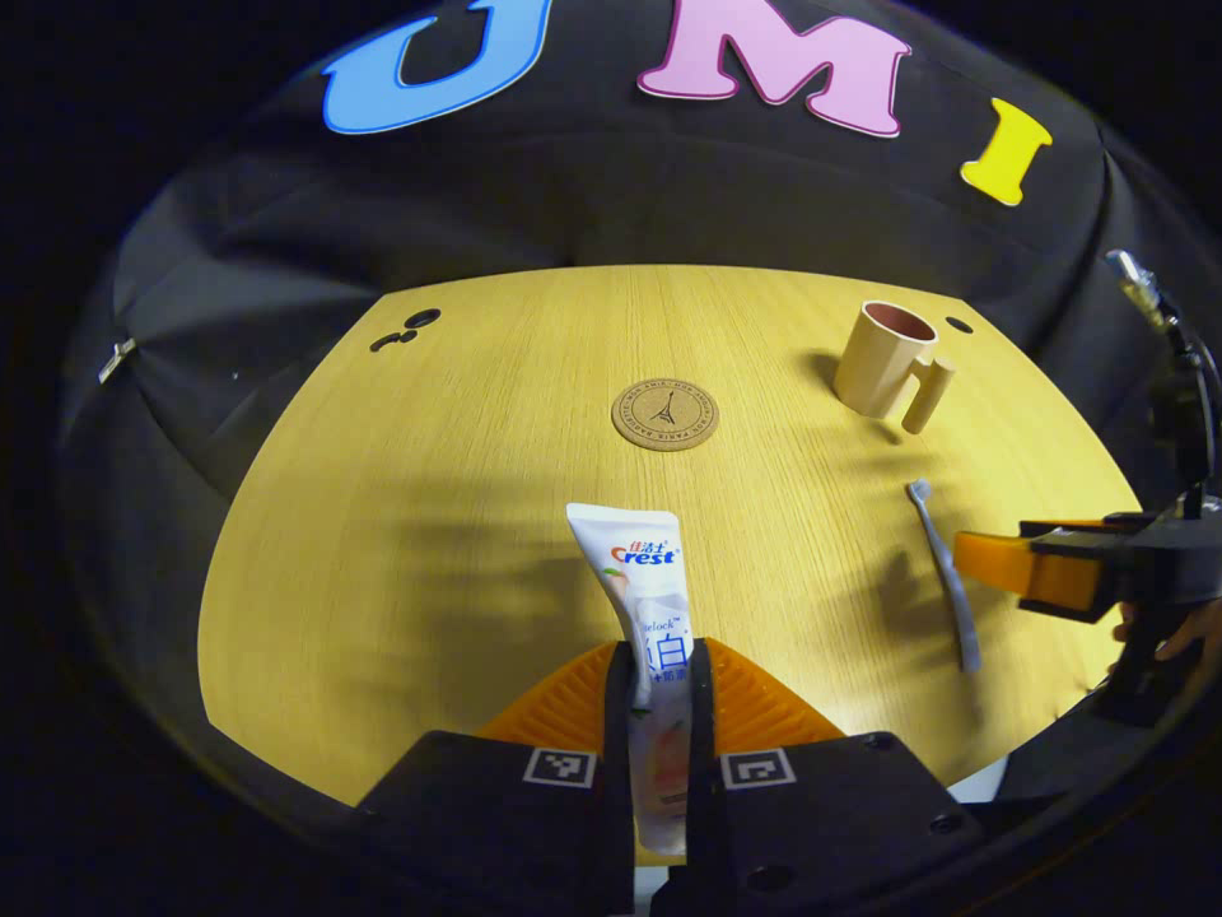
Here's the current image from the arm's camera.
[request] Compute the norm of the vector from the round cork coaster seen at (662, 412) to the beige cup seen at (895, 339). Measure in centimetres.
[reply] Around 21.5 cm
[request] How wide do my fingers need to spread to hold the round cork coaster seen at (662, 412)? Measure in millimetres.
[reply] Around 91 mm
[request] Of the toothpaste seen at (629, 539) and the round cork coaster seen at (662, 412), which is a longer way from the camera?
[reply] The round cork coaster
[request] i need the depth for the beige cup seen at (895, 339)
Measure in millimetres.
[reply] Around 288 mm
